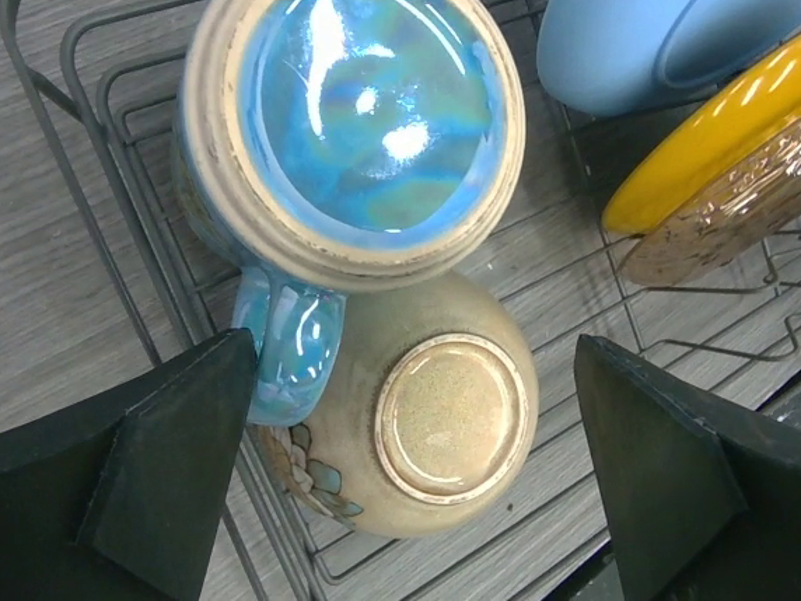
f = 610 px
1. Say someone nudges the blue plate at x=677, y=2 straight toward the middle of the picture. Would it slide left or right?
left
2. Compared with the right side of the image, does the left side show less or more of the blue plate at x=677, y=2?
less
